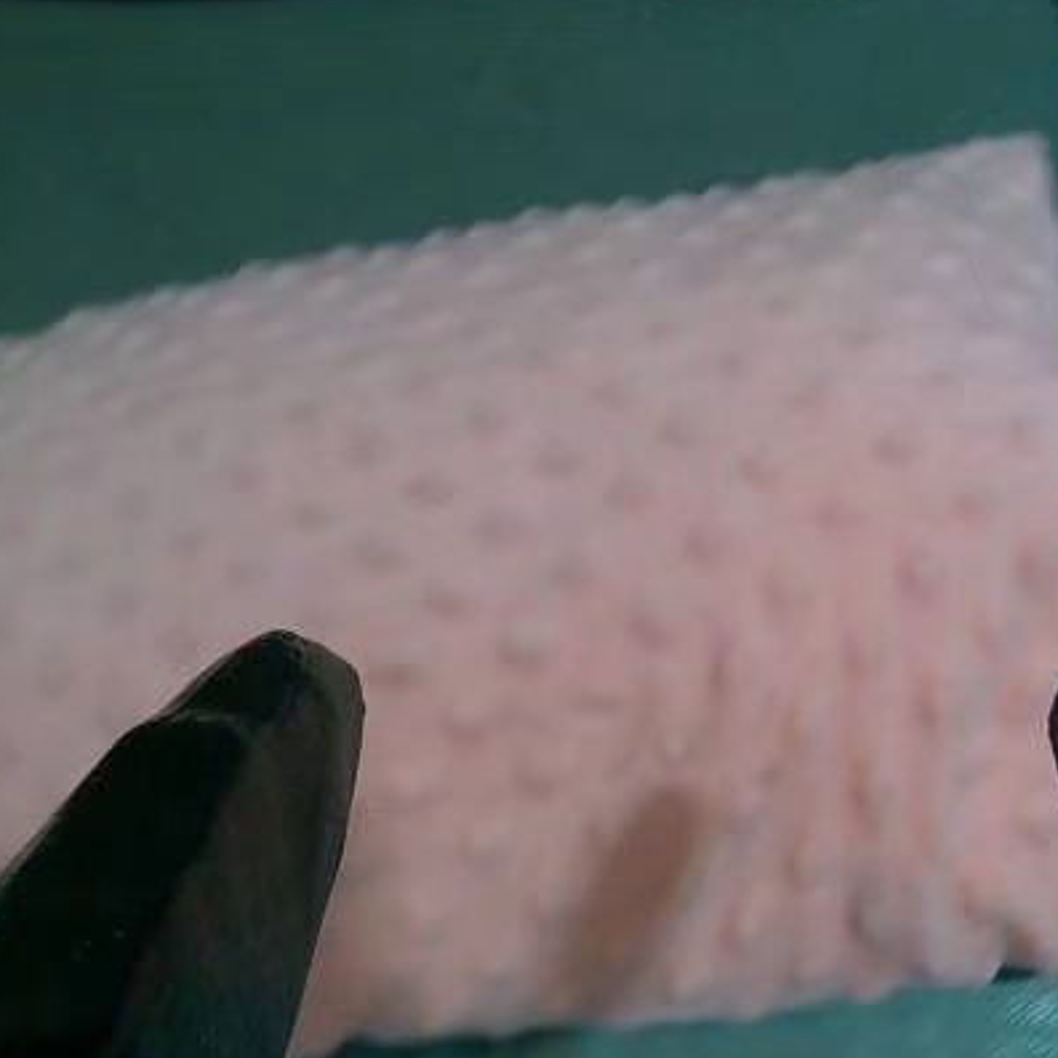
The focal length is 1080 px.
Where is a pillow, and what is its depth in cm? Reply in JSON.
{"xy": [715, 521], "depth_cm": 22.0}
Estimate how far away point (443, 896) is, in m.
0.21
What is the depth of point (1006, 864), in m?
0.20
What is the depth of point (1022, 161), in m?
0.28
